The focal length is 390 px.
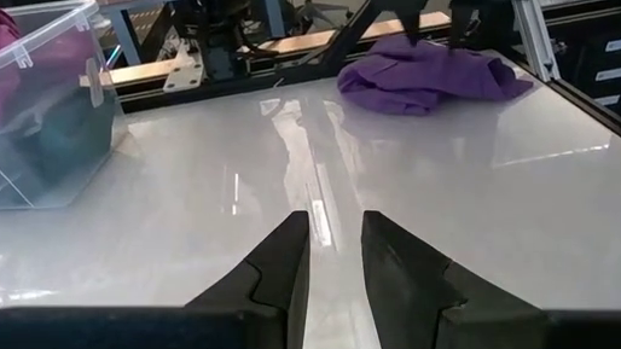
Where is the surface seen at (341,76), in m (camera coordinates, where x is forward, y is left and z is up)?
(0.444, -0.035, 0.112)

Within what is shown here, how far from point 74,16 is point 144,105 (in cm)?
15.0

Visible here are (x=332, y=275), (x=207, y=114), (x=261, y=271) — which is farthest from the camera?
(x=207, y=114)

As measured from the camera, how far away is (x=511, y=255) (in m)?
0.264

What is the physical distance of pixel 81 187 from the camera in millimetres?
392

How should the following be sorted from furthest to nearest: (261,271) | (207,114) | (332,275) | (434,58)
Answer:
1. (207,114)
2. (434,58)
3. (332,275)
4. (261,271)

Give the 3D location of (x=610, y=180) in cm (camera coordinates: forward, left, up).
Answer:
(30.6, -23.4, -0.5)

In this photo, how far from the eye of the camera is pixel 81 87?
1.279 feet

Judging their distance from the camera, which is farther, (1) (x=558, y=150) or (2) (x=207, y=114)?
(2) (x=207, y=114)

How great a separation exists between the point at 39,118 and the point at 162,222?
0.144m

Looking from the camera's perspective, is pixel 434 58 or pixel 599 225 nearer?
pixel 599 225

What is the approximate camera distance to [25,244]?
13.23 inches

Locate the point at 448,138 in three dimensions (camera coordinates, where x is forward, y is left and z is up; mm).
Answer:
(375, -132, 35)

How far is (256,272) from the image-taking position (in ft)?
0.228

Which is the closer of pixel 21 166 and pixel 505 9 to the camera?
pixel 21 166

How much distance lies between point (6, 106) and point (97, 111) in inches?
4.38

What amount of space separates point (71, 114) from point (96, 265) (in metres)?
0.160

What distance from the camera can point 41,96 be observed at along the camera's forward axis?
0.332m

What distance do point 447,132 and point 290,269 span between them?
348mm

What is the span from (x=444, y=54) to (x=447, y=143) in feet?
0.330

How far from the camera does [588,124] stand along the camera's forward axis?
1.194ft

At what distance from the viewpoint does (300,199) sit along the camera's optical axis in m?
0.335

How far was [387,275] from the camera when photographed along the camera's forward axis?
82 mm
